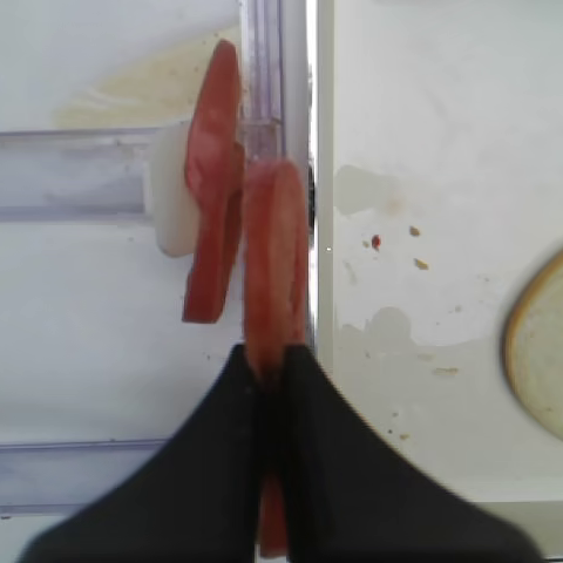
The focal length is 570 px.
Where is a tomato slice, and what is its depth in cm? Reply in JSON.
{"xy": [214, 167], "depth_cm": 16.9}
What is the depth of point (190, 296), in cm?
17.9
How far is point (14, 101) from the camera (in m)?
0.21
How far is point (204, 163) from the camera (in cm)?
16.8
